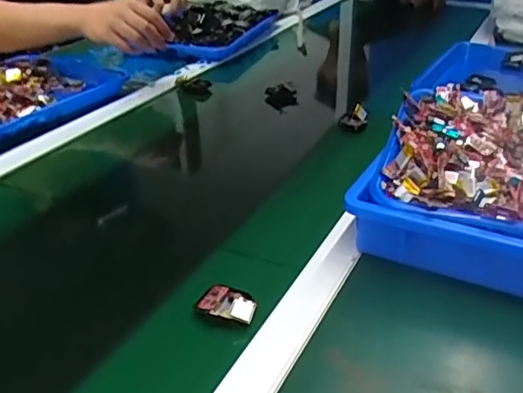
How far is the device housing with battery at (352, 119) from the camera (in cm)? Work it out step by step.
Opposite edges: (339, 126), (364, 107)
True size ≈ 4.7 cm
Size in pixels = √((364 − 339)² + (126 − 107)²) = 31 px
Focal length ≈ 570 px
Distance from the camera = focal length × true size / size in pixels = 570 × 4.7 / 31 = 86.4 cm
